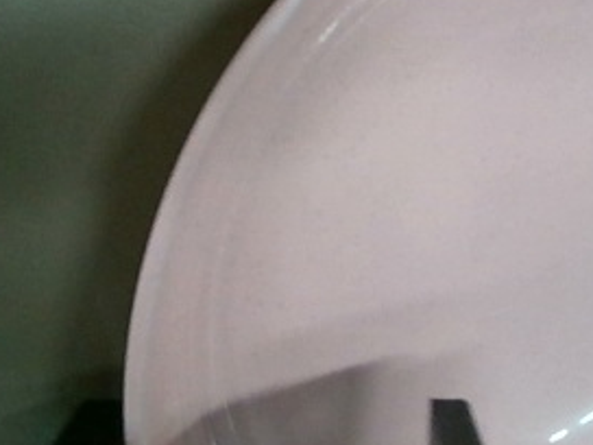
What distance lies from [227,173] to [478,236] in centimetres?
6.3

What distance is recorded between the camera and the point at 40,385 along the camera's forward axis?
15.5 cm

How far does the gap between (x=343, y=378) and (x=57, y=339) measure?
0.059 m

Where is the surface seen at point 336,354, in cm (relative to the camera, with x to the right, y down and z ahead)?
(0.8, 2.6, 17.6)

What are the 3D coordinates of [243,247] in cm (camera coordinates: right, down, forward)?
(-1.0, 0.4, 15.6)

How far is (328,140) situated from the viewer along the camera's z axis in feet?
0.515

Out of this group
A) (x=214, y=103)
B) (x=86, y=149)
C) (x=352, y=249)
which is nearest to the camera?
(x=214, y=103)

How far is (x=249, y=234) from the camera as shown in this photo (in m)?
0.156

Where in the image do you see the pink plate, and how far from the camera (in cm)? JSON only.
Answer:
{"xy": [561, 199], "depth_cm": 18.5}

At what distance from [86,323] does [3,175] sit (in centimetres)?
3.1

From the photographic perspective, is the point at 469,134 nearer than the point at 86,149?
No

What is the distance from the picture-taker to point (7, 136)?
138 mm

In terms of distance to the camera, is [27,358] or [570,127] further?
[570,127]

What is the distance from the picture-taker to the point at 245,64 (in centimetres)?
12.4

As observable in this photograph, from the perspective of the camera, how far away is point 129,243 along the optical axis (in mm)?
153

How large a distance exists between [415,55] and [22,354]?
0.089 metres

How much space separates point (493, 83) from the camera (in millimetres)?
167

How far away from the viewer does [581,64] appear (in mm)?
174
